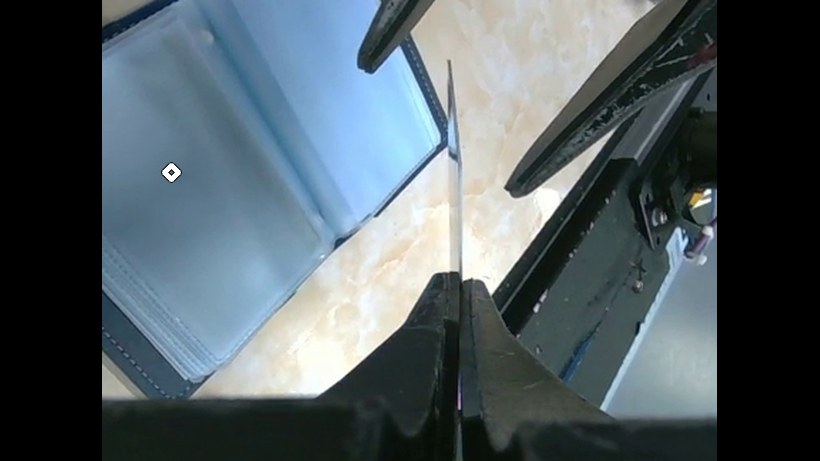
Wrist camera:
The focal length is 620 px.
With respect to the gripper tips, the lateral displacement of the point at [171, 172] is 3 inches left.
